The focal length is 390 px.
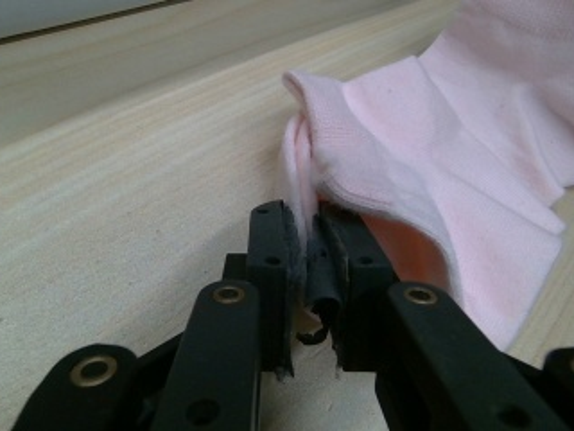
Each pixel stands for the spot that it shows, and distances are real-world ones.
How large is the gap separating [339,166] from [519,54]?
0.394 feet

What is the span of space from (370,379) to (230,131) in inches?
3.54

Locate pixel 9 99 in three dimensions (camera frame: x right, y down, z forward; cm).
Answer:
(-8.9, -3.7, 11.9)

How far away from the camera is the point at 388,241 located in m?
0.094

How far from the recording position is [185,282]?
10.4 cm

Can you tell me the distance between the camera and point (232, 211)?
120mm

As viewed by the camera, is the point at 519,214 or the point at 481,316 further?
the point at 519,214

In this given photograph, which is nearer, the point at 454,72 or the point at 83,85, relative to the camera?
the point at 83,85

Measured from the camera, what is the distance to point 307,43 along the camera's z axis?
0.175 metres

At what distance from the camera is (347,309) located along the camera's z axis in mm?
72

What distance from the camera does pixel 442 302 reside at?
0.215ft

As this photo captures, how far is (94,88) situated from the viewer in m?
0.130

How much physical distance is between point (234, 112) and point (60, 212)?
0.223 feet

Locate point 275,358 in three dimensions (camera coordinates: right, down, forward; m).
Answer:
(-0.002, 0.026, 0.070)

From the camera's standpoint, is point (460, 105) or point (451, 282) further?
point (460, 105)

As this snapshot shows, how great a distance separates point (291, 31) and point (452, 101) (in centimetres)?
7.7

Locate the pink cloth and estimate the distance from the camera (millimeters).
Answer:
(442, 162), 125 millimeters

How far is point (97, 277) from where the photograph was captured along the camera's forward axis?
99 millimetres
